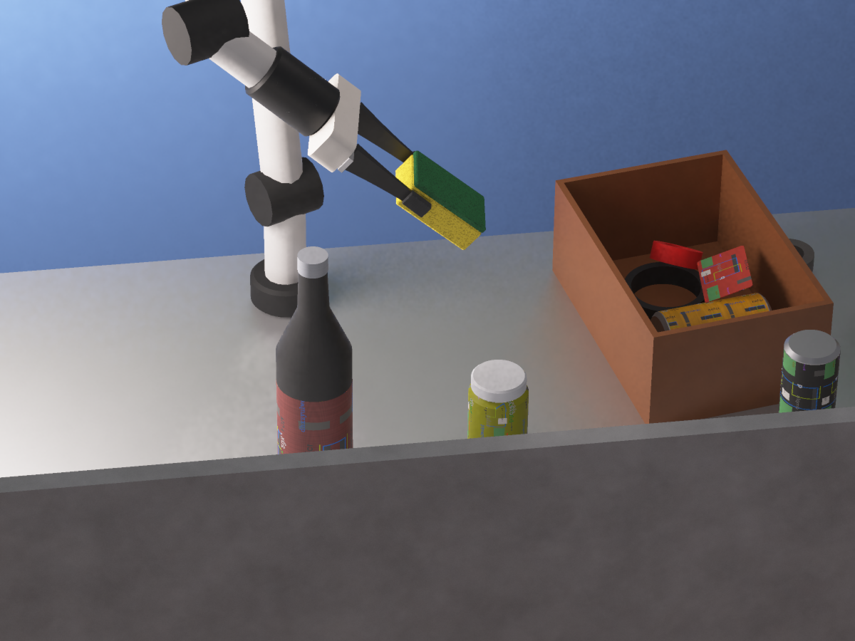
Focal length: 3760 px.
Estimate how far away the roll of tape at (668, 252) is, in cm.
406.7
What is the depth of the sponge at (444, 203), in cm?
376.0
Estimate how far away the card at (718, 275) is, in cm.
398.6
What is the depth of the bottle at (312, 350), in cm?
376.0
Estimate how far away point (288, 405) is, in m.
3.730
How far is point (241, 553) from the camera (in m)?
3.147
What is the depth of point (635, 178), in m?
4.109
